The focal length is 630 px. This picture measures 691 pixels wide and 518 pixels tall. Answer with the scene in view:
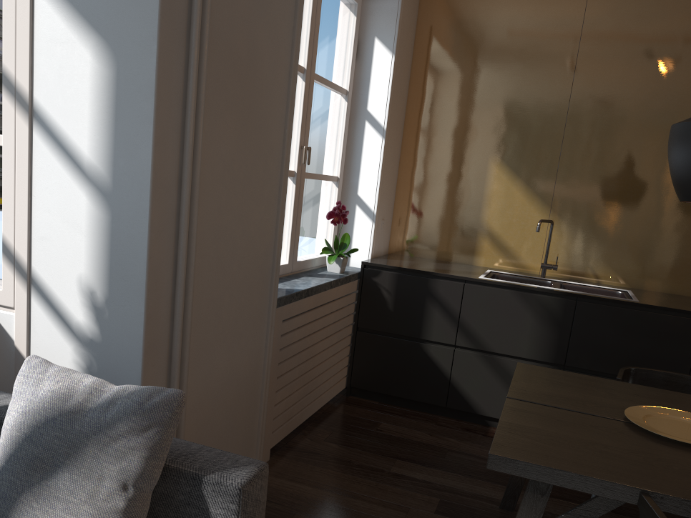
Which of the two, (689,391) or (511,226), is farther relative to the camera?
(511,226)

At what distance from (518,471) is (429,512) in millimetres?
1127

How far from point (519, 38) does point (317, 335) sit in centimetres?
237

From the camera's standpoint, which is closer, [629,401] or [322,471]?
[629,401]

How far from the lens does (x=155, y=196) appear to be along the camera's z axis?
191 cm

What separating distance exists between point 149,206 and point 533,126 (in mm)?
3038

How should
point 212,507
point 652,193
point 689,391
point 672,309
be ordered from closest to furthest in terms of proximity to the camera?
point 212,507 → point 689,391 → point 672,309 → point 652,193

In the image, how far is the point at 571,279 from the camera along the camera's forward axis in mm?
4214

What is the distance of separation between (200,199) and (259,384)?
3.30ft

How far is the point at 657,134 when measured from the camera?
13.1 ft

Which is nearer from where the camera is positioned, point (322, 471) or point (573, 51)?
point (322, 471)

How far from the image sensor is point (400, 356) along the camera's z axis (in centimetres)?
391

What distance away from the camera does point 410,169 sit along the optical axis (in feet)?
14.8

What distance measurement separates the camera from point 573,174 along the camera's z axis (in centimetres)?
417

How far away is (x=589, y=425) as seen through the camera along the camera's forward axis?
6.58 ft

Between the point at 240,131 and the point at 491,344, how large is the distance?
2.09m

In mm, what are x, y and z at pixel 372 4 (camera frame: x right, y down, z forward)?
(164, -1558, 4030)

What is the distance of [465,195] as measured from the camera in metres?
4.40

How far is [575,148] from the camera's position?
415cm

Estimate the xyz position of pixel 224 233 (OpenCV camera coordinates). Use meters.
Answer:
(-0.44, -0.09, 2.33)

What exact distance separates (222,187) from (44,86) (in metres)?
0.63

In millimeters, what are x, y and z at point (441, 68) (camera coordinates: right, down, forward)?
(648, -1281, 4392)

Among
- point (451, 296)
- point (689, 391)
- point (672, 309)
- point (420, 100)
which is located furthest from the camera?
point (420, 100)
